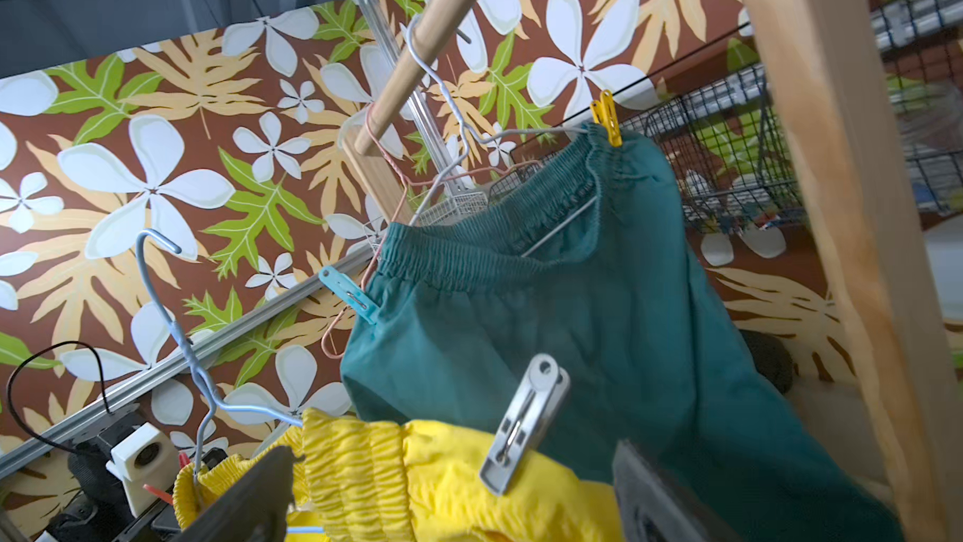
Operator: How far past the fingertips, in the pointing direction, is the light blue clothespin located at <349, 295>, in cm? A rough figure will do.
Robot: About 16 centimeters.
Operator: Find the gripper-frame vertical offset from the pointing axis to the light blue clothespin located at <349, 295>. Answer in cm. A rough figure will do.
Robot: The up/down offset of the light blue clothespin located at <349, 295> from the tool axis, in the gripper's own frame, is 5 centimeters down.
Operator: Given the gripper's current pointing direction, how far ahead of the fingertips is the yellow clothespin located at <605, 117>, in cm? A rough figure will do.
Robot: About 33 centimeters along the axis.
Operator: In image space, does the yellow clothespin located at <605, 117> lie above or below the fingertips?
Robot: In the photo, the yellow clothespin located at <605, 117> is above the fingertips.
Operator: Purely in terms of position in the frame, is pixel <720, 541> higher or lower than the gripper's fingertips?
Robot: Pixel <720, 541> is lower in the frame.
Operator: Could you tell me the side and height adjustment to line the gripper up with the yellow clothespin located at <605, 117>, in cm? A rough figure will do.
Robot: 16 centimeters right and 5 centimeters up in the tool frame.
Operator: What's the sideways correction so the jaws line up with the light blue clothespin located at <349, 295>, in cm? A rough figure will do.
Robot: 8 centimeters left to line up with the light blue clothespin located at <349, 295>.
